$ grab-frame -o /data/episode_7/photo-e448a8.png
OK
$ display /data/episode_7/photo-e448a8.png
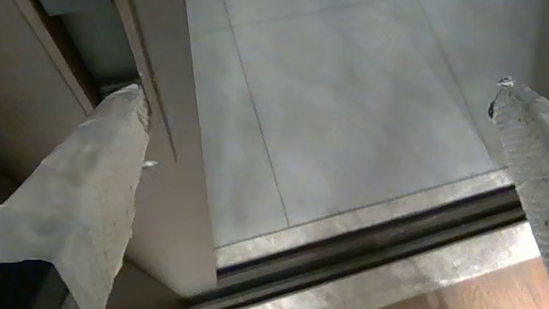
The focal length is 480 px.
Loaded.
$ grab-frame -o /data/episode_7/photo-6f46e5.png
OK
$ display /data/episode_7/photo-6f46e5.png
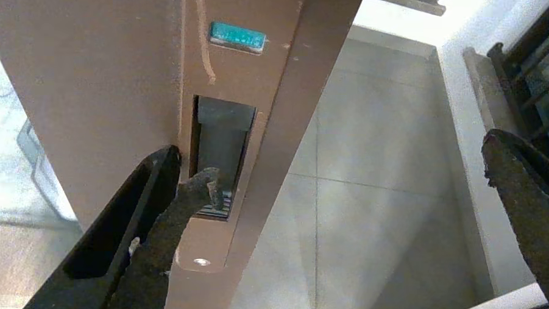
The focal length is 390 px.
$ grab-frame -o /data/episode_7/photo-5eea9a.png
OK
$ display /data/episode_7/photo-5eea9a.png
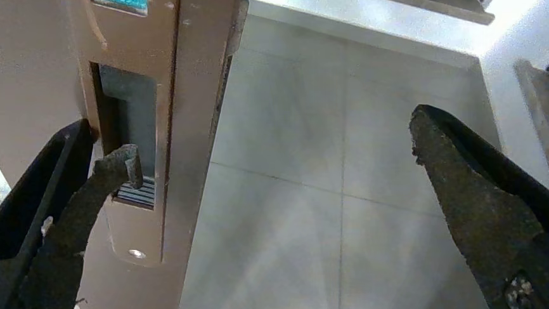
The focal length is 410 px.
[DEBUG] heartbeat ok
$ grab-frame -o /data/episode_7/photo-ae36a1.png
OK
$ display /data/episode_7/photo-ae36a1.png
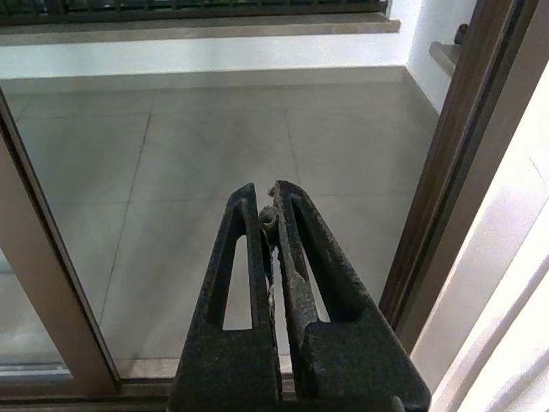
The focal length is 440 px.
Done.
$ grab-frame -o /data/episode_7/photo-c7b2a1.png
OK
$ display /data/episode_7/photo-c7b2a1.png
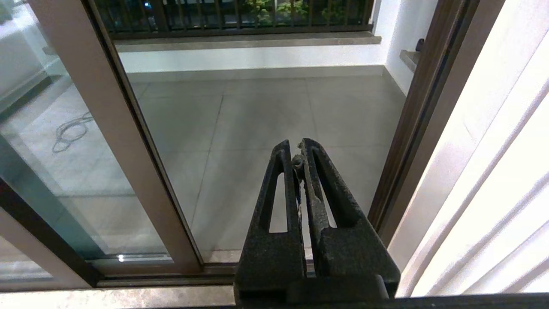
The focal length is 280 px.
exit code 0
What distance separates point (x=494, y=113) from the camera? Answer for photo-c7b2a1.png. 1.4 ft from the camera.
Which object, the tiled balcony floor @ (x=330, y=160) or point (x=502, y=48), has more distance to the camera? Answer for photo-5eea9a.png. The more distant is point (x=502, y=48).
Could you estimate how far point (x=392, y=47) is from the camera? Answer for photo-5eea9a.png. Looks like 5.6 ft.
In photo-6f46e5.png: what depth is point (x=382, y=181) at It's about 4.5 ft away.
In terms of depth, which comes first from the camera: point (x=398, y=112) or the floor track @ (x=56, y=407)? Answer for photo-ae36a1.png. Going with the floor track @ (x=56, y=407).
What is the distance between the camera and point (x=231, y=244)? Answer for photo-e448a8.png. Looks like 3.7 ft.
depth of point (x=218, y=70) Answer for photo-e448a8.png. I'd say 4.2 ft.
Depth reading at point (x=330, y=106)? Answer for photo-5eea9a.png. 4.9 ft, roughly.
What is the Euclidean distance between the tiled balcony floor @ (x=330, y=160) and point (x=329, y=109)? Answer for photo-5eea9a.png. Estimated: 0.7 ft.
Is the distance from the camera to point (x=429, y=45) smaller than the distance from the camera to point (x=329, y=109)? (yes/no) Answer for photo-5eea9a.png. no
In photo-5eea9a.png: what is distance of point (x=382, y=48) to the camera Roughly 5.5 ft.
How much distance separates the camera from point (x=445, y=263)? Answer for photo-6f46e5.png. It's about 4.2 ft away.
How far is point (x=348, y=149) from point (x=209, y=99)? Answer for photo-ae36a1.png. About 1.9 ft apart.
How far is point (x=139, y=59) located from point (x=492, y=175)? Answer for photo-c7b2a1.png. It's about 6.7 ft.
